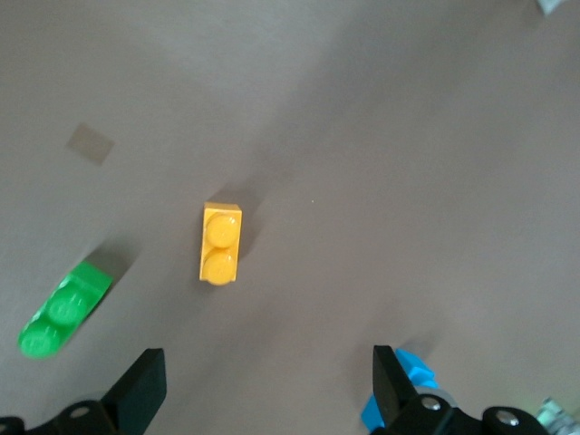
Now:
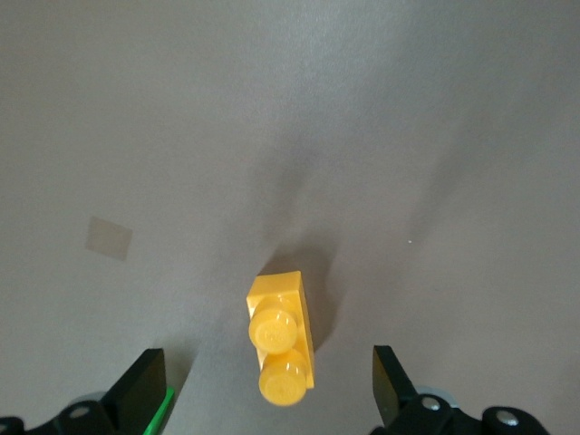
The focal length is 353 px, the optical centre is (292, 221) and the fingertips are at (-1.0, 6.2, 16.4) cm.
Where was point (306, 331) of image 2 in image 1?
[238, 242]
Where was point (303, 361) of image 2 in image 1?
[235, 256]
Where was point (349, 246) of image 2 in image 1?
[274, 194]
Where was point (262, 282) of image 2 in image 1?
[213, 204]
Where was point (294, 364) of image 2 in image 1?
[231, 256]
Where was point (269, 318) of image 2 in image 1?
[223, 221]
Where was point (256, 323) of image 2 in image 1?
[212, 224]
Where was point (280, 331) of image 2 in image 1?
[228, 231]
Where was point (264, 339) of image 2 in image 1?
[215, 234]
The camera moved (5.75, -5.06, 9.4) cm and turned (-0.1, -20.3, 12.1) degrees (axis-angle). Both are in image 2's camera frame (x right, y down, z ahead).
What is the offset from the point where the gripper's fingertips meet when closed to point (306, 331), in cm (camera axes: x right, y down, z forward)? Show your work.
Same point in image 1: (238, 242)
Lens distortion: small
Without the rotation = (238, 242) rotated by (0.1, 20.3, -12.1) degrees = (369, 239)
Shift in y = 239 - 331 = -92 px
Pixels from centre = 239 - 221 = 18 px
Depth = (focal length · move down - pixels from centre · move ahead) / shift = (353 · (-5.06) - 18 · 9.4) / (-92) = (-1786.18 - 169.2) / (-92) = -1955.38 / (-92) = 21.3 cm
Right of the camera = (x - centre x) · depth / focal length = (306 - 292) · 21.3 / 353 = 0.8 cm
Down from the camera = (y - centre y) · depth / focal length = (331 - 221) · 21.3 / 353 = 6.6 cm
From the fingertips = (right, down, depth) - fingertips = (0.8, 6.6, 21.3) - (-1.0, 6.2, 16.4) = (1.8, 0.4, 4.9) cm
Between the fingers? no
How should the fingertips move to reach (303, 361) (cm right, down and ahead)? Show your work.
Same point in image 1: (235, 256)
Lens distortion: small
Without the rotation = (235, 256) rotated by (0.1, 20.3, -12.1) degrees = (369, 254)
Shift in y = 254 - 361 = -107 px
Pixels from centre = 254 - 221 = 33 px
Depth = (focal length · move down - pixels from centre · move ahead) / shift = (353 · (-5.06) - 33 · 9.4) / (-107) = (-1786.18 - 310.2) / (-107) = -2096.38 / (-107) = 19.6 cm
Right of the camera = (x - centre x) · depth / focal length = (303 - 292) · 19.6 / 353 = 0.6 cm
Down from the camera = (y - centre y) · depth / focal length = (361 - 221) · 19.6 / 353 = 7.8 cm
From the fingertips = (right, down, depth) - fingertips = (0.6, 7.8, 19.6) - (-1.0, 6.2, 16.4) = (1.6, 1.6, 3.2) cm
Between the fingers? no
